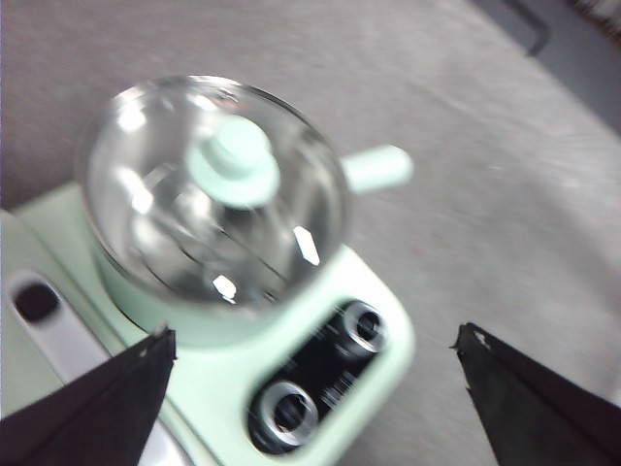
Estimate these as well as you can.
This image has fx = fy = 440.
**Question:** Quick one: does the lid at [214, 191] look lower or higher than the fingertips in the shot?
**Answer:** Higher

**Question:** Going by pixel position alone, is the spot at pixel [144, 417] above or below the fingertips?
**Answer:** Below

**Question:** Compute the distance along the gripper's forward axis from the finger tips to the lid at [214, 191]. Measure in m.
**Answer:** Approximately 0.125 m

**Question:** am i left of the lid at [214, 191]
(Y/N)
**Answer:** N

